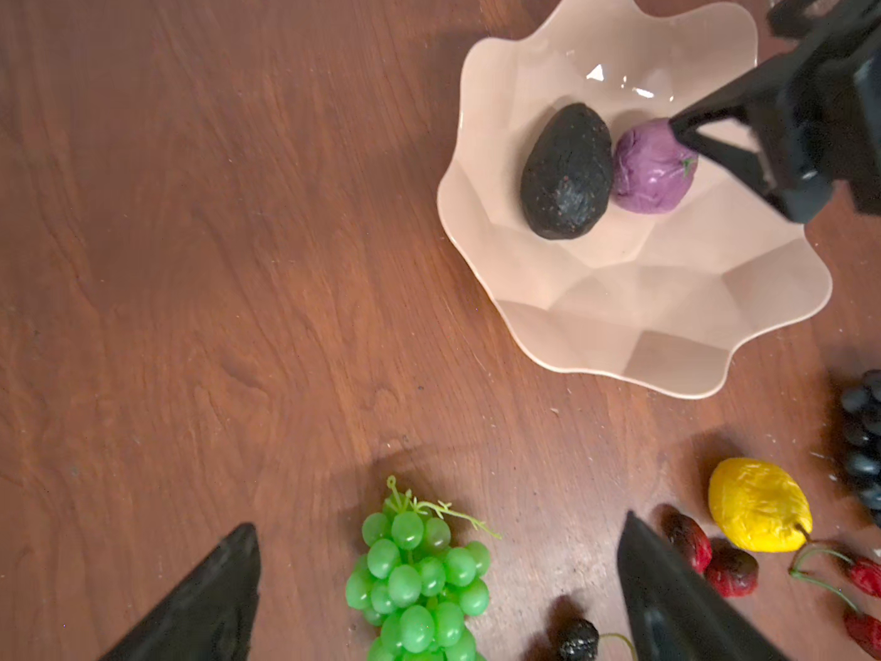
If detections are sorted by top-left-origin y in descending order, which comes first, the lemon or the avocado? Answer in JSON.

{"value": "the lemon"}

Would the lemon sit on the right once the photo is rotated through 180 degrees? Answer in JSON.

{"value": "no"}

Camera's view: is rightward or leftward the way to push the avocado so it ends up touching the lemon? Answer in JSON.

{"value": "rightward"}

